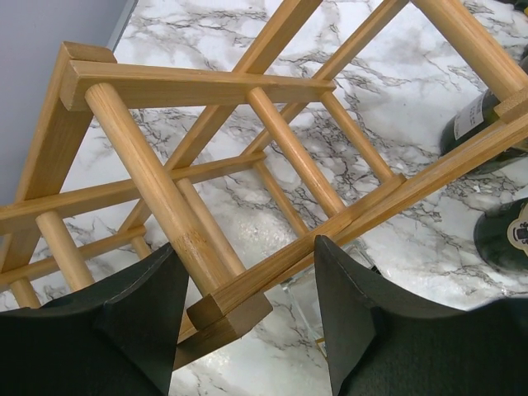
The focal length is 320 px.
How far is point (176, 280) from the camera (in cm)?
11.9
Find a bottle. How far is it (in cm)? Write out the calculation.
Location: (501, 228)
Edge pixels: (500, 205), (500, 266)
Span in pixels = 266 - 205 = 61 px
Real span: about 6.1 cm
Distance from the camera = focal length * real span / span in pixels = 320 * 6.1 / 61 = 32.0 cm
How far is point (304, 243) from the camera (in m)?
0.162
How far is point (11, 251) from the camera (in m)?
0.188
